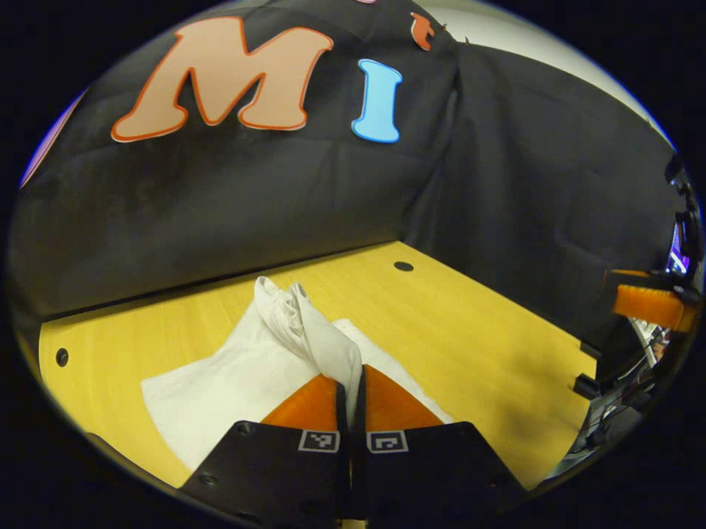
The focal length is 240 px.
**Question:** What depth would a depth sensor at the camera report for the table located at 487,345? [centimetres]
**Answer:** ~34.7 centimeters.

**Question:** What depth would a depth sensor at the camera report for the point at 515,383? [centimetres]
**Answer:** ~25.1 centimeters.

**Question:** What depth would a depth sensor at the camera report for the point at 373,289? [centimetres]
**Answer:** ~50.2 centimeters.

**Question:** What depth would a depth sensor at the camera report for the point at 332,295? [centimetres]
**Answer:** ~46.6 centimeters.

